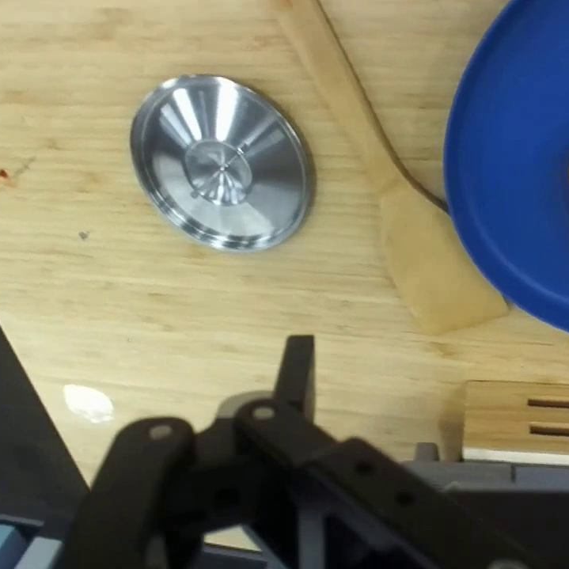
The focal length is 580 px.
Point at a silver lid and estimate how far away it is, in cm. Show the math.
Position in the image: (215, 144)
Endpoints: (140, 108), (303, 217)
Apparent size = √((303 − 140)² + (217 − 108)²) = 196 px
Physical size ≈ 11.9 cm
Depth = focal length × physical size ÷ apparent size = 580 × 11.9 ÷ 196 = 35.2 cm
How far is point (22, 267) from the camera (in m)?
0.470
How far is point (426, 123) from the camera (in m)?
0.332
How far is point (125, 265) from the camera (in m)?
0.447
